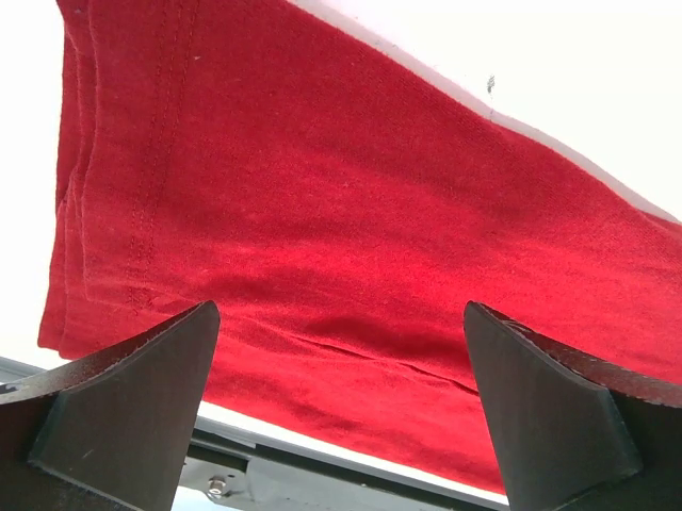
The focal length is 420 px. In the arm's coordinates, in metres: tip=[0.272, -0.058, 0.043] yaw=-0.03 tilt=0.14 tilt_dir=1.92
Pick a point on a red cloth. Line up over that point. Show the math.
Red cloth: at (257, 165)
Going straight down, the gripper lands at: (342, 257)
Error right in the picture ~ -0.029 m
Error up in the picture ~ 0.040 m
Picture right, in the arm's axes = (cos(yaw), sin(yaw)) = (cos(-0.03), sin(-0.03)) = (1.000, -0.030)
Picture up, in the arm's axes = (-sin(yaw), cos(yaw)) = (0.030, 1.000)
Move = error right * picture right + error up * picture up = -0.029 * (1.000, -0.030) + 0.040 * (0.030, 1.000) = (-0.028, 0.041) m
New position = tip + move = (0.272, -0.058) + (-0.028, 0.041) = (0.244, -0.017) m
Distance to move = sqrt((-0.028)**2 + 0.041**2) = 0.050 m
Lined up before the move (within 0.02 m)? 0.050 >= 0.02, so no
